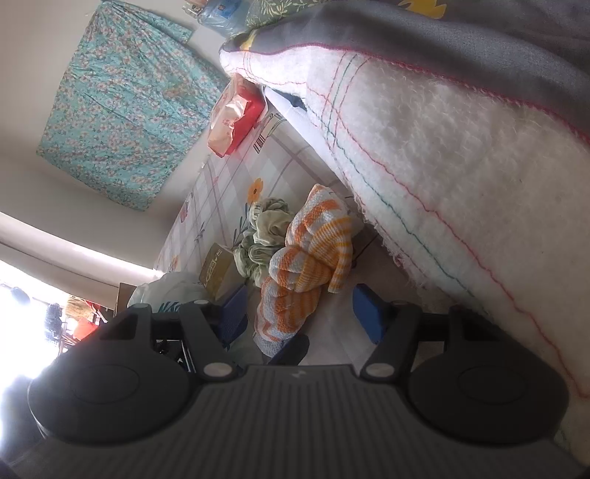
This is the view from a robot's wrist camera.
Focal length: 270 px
- What's the z-distance of the towel at (305, 258) from the camera? Don't guess: give "missing" if it isn't shown.
- I'd estimate 17.1 cm.
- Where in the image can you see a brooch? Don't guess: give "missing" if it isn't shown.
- missing
- So how far away from us is the spot at pixel (214, 130) in this picture?
- Roughly 45.6 cm from the viewpoint.
